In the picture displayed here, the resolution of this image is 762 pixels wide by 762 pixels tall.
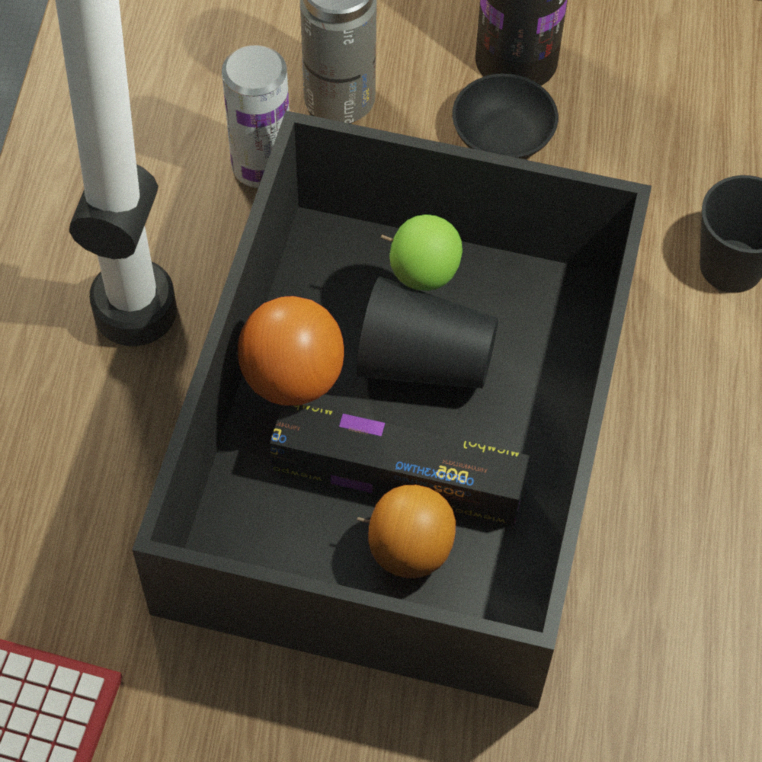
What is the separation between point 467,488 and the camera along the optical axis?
131.9cm

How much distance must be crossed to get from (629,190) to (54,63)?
55.4 cm

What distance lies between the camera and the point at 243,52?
141.7 centimetres

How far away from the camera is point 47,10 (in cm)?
161.2

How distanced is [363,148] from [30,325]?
1.025ft

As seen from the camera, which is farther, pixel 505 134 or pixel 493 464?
pixel 505 134

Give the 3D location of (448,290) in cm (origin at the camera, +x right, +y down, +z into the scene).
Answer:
(5.7, -7.6, 146.1)

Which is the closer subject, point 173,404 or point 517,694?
point 517,694

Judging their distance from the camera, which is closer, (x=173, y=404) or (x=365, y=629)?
(x=365, y=629)

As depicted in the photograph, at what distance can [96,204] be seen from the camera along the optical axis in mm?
1285

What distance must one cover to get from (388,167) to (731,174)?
32.1 cm

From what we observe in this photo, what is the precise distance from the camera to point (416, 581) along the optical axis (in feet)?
4.362

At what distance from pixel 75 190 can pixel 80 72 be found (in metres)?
0.370

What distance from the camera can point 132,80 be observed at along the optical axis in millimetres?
1572

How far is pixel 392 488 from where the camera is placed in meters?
1.351

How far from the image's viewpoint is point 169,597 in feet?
4.178

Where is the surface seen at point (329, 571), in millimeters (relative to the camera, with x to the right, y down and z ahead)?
(-39, 146, 1333)
